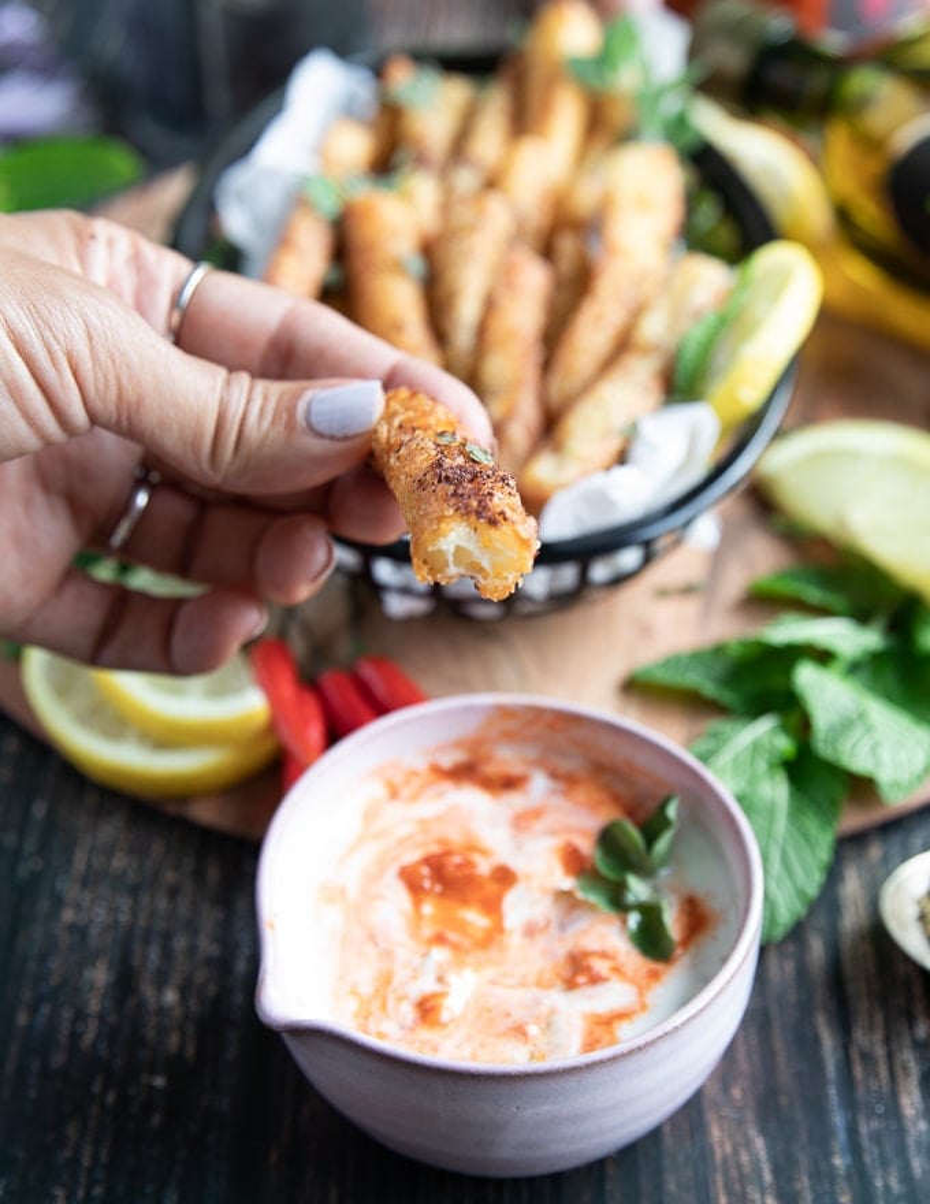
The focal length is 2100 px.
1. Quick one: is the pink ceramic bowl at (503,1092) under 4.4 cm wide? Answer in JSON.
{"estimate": false}
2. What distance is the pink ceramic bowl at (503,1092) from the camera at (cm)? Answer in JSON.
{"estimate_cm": 44.3}
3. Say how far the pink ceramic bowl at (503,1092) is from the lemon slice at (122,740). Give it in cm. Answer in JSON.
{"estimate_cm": 17.8}
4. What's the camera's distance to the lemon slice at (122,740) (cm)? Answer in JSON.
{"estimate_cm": 57.4}
